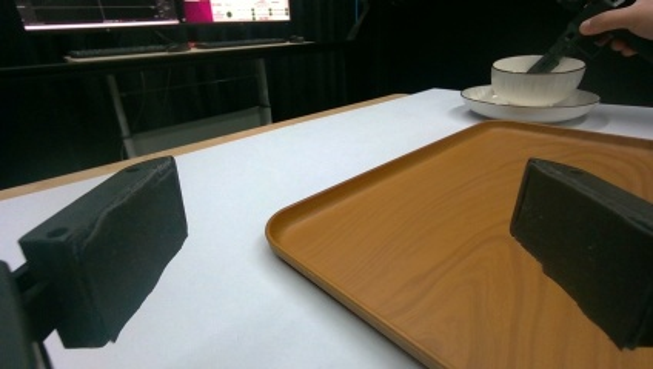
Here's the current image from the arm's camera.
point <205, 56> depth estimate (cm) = 108.6
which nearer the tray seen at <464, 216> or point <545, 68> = tray seen at <464, 216>
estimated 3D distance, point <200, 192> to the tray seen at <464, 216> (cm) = 22.9
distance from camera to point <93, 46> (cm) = 131.7
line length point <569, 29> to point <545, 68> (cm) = 5.6
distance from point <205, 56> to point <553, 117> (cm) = 100.8
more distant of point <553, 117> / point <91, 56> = point <91, 56>
